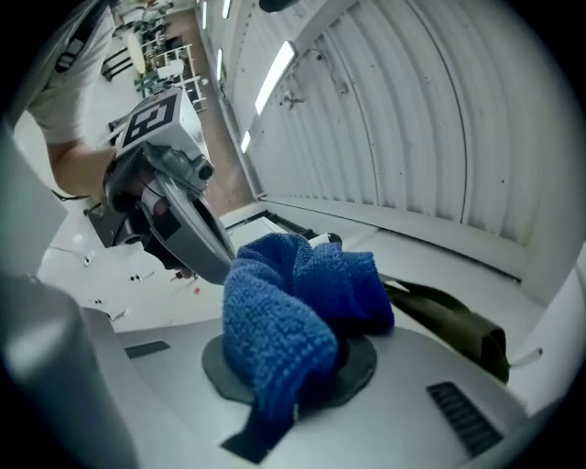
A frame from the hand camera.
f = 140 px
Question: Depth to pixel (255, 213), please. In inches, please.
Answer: 184.4 inches

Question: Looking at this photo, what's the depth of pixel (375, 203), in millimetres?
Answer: 1272 millimetres

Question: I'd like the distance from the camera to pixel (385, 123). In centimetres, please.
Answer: 79.4 centimetres

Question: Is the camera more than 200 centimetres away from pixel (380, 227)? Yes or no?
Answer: No

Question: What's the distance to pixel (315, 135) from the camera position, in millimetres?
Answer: 1550 millimetres

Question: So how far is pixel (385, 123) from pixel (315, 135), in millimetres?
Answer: 965 millimetres

